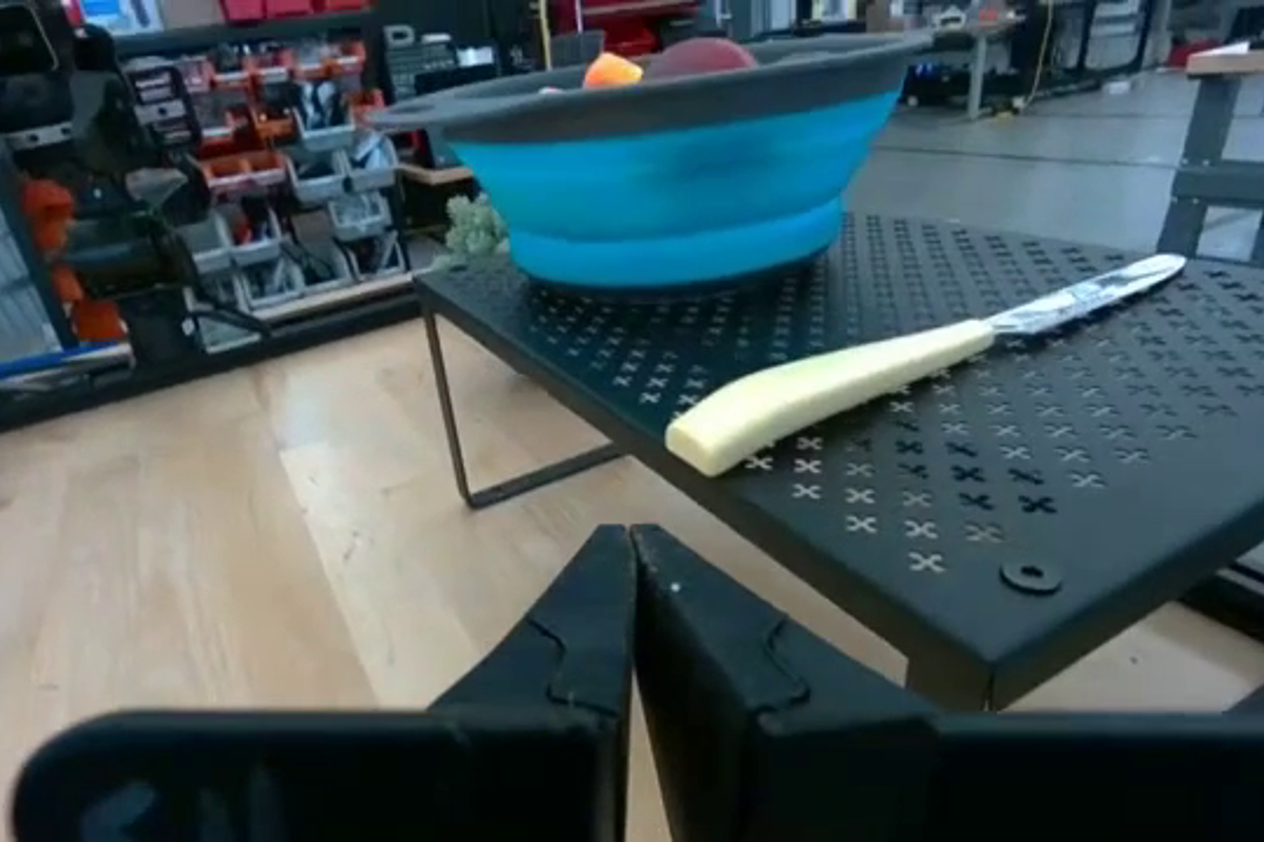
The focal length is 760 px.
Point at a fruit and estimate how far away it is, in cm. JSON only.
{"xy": [696, 57], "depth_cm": 24.5}
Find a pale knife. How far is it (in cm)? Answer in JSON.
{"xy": [790, 396], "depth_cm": 19.0}
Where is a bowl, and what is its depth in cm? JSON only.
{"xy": [665, 183], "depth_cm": 25.1}
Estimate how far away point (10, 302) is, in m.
2.499
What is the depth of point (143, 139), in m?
0.516
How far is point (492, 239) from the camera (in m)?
0.532
